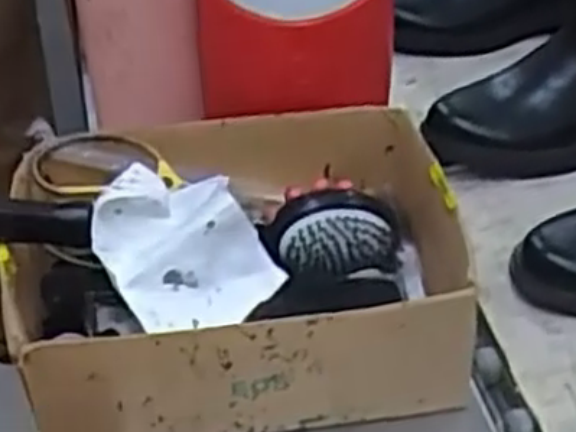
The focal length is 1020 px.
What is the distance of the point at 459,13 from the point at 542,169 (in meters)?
0.224

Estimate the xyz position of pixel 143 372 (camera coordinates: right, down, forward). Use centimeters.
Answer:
(-8.1, 8.8, 57.3)

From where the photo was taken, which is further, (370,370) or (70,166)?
(70,166)

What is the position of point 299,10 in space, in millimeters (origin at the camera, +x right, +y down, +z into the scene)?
(8, -139, 689)

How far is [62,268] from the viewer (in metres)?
0.672

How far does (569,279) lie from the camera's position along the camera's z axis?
723 mm

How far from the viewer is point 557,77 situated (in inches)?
33.85

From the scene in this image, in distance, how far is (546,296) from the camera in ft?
2.399

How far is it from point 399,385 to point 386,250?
0.323 ft

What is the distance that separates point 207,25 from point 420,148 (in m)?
0.179

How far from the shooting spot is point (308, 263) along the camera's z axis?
0.664 meters

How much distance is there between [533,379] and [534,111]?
272 millimetres

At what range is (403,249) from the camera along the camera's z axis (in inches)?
26.49

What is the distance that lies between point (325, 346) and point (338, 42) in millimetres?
249

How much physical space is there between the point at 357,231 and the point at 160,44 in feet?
0.753

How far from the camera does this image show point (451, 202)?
0.632 meters

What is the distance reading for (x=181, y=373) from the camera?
57.8 centimetres

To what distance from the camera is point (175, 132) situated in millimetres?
715

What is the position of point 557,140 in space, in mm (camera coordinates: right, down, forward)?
(232, -64, 869)
